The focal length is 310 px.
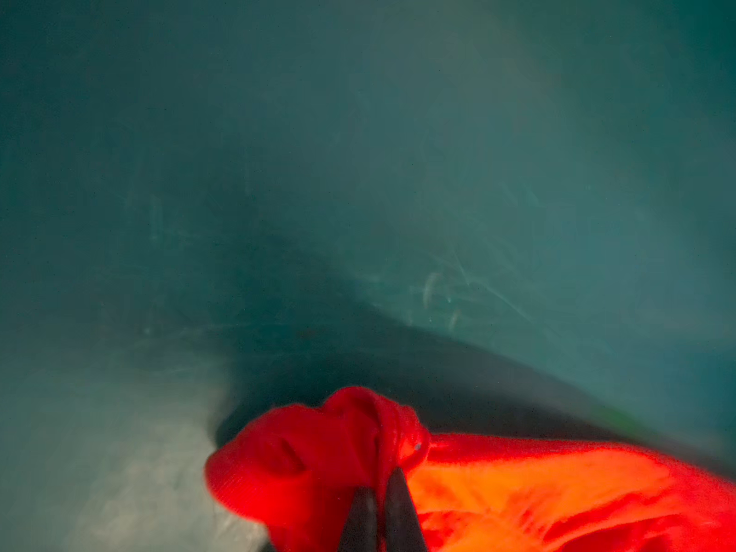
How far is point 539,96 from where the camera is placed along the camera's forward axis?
0.463 ft

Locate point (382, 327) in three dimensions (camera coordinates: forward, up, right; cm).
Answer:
(13.0, -2.1, 0.7)

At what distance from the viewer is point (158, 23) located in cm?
9.5

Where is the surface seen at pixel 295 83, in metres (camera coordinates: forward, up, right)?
(0.108, 0.061, -0.024)

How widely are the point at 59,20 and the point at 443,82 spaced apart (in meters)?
0.119

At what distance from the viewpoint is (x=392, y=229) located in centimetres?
12.6

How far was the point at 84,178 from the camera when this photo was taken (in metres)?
0.093

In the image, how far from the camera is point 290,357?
119mm

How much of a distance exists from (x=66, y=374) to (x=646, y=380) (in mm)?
300

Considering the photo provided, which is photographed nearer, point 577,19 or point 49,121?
point 49,121

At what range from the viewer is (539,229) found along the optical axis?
151mm

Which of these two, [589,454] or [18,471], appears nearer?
[18,471]

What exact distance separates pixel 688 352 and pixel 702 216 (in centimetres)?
9.1

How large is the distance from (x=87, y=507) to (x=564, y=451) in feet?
0.691

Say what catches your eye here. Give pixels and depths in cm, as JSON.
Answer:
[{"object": "red t-shirt", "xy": [564, 488], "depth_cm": 17.0}]

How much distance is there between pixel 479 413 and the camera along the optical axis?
154 mm

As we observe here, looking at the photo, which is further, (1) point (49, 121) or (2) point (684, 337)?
(2) point (684, 337)

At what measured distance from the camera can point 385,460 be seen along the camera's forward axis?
91 mm
